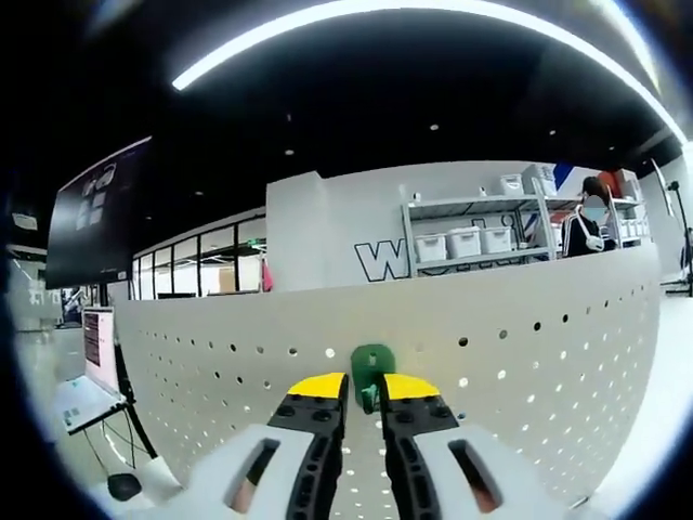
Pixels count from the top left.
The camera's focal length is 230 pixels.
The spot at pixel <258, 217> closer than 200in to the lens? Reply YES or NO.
YES
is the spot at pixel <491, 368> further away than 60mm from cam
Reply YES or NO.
YES
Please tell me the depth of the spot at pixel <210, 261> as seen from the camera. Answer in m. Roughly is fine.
3.60m or so.
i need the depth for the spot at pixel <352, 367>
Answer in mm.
Maybe 122mm.
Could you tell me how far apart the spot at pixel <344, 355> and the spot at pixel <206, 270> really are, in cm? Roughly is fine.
Around 452cm, point to point.
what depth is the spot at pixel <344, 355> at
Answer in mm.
Close to 125mm.
